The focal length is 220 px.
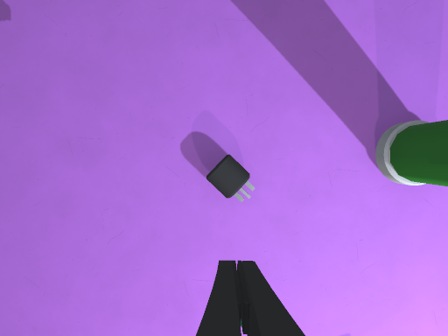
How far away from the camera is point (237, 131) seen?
1.061 feet

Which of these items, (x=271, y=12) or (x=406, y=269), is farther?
(x=406, y=269)

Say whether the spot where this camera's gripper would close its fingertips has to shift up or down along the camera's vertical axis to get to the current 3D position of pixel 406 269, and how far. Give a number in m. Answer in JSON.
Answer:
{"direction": "down", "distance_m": 0.094}

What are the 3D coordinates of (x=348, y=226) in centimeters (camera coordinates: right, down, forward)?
(18.5, 8.8, 33.2)

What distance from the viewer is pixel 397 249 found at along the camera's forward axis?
334mm

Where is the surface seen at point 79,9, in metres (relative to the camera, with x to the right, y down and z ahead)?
(-0.202, -0.222, 0.314)

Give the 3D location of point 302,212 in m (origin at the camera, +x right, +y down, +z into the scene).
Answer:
(0.116, 0.065, 0.330)

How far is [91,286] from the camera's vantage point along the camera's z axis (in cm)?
33.5

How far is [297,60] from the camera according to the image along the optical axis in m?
0.318

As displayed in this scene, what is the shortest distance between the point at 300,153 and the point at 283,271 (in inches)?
6.95

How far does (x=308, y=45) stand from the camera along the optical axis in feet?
1.041

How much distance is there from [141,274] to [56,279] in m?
0.128

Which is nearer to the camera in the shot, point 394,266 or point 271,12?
point 271,12

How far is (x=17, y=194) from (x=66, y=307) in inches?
7.21

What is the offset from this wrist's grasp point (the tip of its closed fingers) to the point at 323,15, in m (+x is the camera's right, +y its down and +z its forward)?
(0.133, -0.272, 0.192)

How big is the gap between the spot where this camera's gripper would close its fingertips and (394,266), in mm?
339

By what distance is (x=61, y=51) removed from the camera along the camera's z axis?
31.7cm

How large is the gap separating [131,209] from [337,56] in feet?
1.216

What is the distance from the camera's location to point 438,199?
0.330 meters

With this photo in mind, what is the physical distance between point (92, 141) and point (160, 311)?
0.271 metres

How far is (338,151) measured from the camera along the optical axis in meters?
0.326

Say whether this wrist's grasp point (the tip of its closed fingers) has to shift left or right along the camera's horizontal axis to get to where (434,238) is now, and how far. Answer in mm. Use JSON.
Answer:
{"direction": "right", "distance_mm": 306}

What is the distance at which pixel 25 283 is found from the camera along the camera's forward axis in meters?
0.335

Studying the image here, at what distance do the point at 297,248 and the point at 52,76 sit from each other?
16.99 inches
